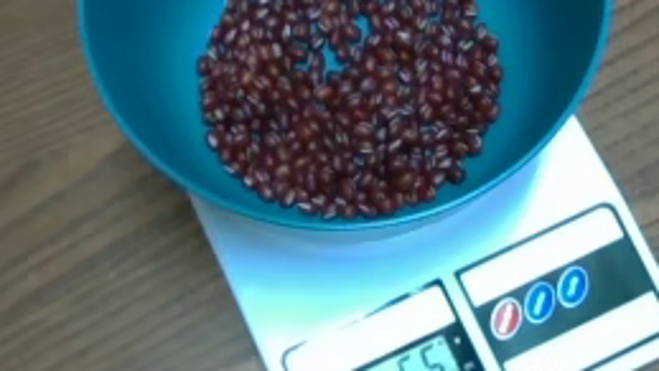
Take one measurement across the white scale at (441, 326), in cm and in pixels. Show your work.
Actual span ≈ 15.3 cm
Edges: (262, 358), (620, 191)
Span in the image = sqrt((620 - 262)^2 + (358 - 191)^2) = 395 px
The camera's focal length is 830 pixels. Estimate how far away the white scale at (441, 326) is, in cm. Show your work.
Distance = focal length * actual span / span in the image = 830 * 15.3 / 395 = 32.1 cm
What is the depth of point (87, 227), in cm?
34.9
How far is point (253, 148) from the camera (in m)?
0.306
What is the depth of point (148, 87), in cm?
29.3
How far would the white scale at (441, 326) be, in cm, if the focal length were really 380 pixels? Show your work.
Distance = focal length * actual span / span in the image = 380 * 15.3 / 395 = 14.7 cm
